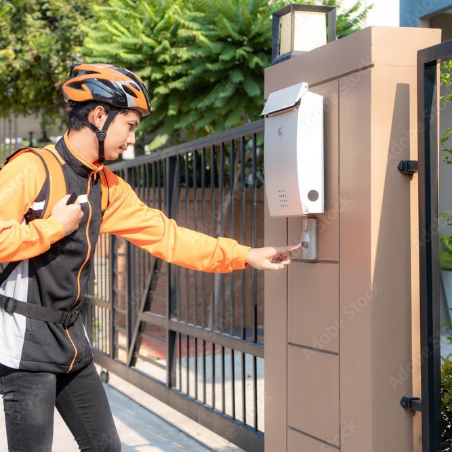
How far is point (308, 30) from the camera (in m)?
2.82
